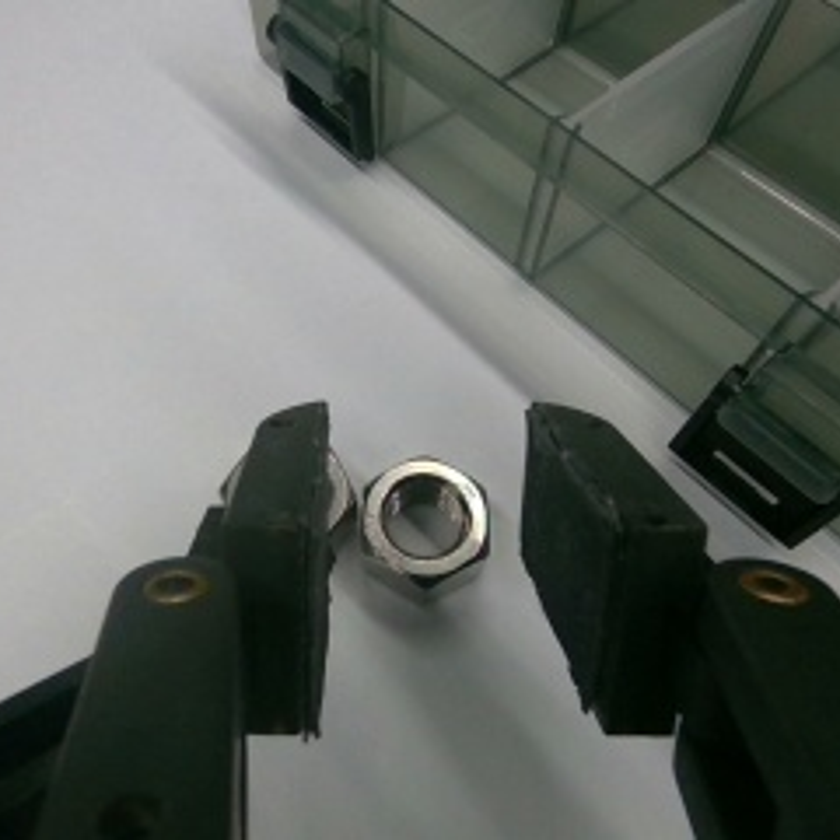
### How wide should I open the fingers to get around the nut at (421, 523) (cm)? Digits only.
2.0

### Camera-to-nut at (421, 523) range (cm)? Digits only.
13.6

